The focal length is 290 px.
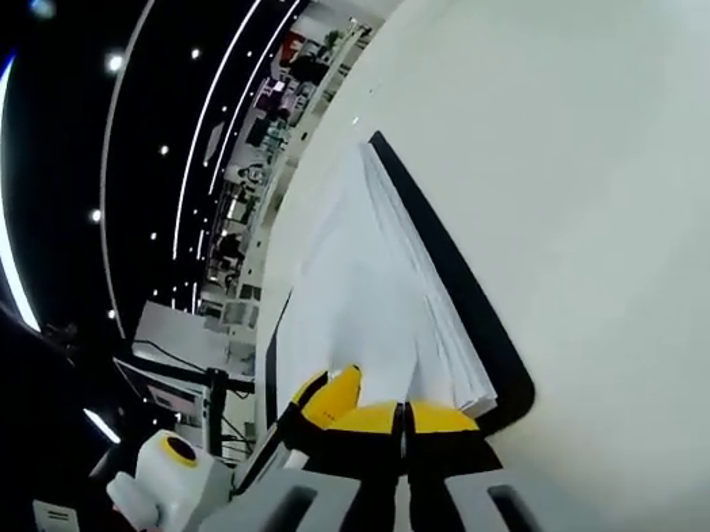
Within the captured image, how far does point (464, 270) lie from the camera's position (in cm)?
13.1

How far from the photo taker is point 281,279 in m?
0.61

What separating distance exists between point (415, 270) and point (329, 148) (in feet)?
1.61

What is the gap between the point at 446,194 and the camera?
162 millimetres

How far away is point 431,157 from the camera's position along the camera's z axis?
0.622 ft

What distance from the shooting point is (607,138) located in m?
0.07

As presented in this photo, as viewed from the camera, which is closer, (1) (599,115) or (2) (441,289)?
(1) (599,115)

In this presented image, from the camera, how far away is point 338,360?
21.2 cm

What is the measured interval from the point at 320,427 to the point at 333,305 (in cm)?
12.2

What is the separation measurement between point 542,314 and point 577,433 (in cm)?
4.6

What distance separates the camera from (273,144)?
16.875ft

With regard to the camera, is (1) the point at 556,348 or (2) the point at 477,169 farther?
(2) the point at 477,169

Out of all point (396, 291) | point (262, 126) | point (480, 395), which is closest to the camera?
point (480, 395)

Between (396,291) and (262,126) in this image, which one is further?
(262,126)

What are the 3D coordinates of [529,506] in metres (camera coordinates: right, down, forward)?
(0.036, 0.053, 0.037)

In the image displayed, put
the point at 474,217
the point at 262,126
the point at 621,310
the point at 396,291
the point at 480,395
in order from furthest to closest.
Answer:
the point at 262,126 > the point at 396,291 > the point at 474,217 > the point at 480,395 > the point at 621,310

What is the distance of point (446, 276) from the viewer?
0.459 feet

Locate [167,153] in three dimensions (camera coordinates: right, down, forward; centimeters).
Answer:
(-322.5, -188.6, 378.7)

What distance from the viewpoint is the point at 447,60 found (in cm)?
21.4

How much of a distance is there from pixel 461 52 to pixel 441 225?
0.19 m

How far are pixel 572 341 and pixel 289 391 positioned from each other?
345mm

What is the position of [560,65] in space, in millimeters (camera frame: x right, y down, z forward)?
(105, -113, 96)

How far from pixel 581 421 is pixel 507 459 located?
1.34 inches
